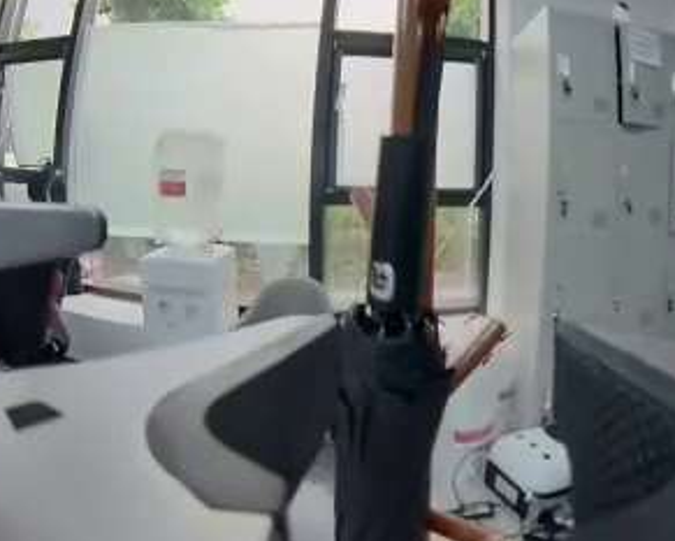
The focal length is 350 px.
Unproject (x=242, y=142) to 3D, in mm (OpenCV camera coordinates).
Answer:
(-537, -651, 1851)

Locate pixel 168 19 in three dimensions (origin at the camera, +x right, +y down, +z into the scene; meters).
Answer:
(-1.097, -1.333, 1.711)

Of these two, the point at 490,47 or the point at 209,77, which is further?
the point at 209,77

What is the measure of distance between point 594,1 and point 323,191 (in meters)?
1.84

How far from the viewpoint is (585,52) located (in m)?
0.88

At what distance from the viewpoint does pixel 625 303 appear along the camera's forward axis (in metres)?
1.17

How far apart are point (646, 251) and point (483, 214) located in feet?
2.94

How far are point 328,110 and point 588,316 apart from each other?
155.9 cm

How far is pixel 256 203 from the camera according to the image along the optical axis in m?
1.94

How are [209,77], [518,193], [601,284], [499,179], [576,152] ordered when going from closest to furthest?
[576,152]
[601,284]
[518,193]
[499,179]
[209,77]

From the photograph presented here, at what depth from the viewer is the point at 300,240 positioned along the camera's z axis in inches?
77.90

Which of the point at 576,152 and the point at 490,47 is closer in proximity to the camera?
the point at 576,152

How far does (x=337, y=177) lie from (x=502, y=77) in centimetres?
101.7

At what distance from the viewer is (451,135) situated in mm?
1710

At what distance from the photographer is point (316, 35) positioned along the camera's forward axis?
1616 mm

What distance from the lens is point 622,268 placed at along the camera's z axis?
1128mm

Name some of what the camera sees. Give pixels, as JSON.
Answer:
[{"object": "umbrella", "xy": [374, 412]}]

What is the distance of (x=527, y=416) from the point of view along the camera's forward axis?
1388 millimetres
